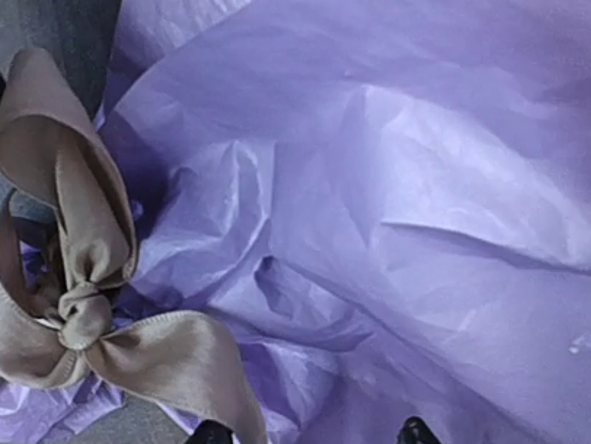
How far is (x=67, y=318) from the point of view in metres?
0.108

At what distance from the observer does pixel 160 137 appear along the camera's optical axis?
11.4 centimetres

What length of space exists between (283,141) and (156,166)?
36mm

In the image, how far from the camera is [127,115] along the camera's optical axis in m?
0.109

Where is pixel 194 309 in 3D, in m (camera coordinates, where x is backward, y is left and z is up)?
(-0.119, 0.025, -0.022)

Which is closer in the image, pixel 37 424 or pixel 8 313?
pixel 8 313

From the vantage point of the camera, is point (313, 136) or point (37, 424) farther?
point (37, 424)

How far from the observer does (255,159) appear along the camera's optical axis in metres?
0.112

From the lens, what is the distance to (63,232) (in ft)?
0.361

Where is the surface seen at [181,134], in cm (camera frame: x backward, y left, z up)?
(-11.3, 2.7, 2.0)

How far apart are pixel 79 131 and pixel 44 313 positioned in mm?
47

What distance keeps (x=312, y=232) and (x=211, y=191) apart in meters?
0.029

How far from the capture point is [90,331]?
108 millimetres

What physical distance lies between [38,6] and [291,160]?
6.19 inches

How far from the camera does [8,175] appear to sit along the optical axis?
10.2 cm

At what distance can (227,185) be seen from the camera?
11.4 cm

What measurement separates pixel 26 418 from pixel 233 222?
0.093 meters

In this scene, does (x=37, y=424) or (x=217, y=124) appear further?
(x=37, y=424)

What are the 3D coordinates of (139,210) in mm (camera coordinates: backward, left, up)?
(-127, 42, 3)

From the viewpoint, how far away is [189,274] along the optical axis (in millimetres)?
119

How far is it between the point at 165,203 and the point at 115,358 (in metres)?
0.041
